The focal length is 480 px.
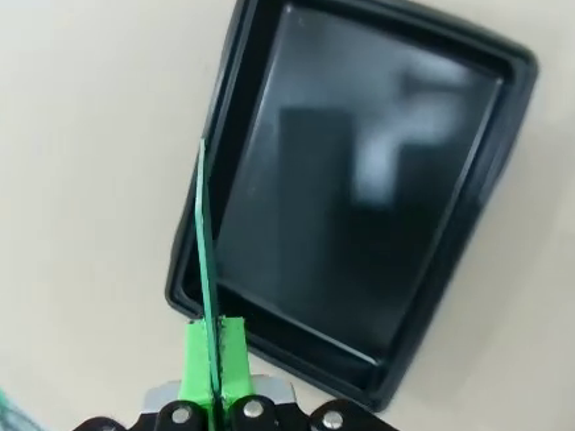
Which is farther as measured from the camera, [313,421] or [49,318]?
[49,318]

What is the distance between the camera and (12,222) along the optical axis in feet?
1.134

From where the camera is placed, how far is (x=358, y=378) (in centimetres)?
24.1

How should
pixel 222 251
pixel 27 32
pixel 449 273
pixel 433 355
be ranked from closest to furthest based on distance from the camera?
pixel 449 273
pixel 433 355
pixel 222 251
pixel 27 32

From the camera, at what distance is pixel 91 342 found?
33.9 centimetres

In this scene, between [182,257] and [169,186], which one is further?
[169,186]

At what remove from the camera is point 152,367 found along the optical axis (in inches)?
12.60

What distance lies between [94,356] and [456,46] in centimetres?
32.9

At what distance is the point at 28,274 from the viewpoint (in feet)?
1.155

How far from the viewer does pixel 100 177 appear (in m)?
0.300

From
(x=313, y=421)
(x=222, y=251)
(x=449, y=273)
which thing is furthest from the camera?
(x=222, y=251)

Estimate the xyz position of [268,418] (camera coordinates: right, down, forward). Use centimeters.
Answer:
(-0.4, 4.5, 9.8)

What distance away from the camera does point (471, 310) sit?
0.231 meters

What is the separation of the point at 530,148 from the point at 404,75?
7.0 cm

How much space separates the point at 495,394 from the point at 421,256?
3.61 inches

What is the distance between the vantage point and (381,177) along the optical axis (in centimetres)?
23.2

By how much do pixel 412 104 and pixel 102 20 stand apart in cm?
19.9

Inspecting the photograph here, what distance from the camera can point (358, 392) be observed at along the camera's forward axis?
0.234 m

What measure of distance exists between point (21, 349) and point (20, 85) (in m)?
0.241

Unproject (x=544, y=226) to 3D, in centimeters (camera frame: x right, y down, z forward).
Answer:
(12.6, 0.4, 21.0)

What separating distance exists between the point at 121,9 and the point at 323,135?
152 mm

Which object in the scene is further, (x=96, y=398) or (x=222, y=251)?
(x=96, y=398)

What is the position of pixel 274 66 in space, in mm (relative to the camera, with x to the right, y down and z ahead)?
(-6, -77, 239)
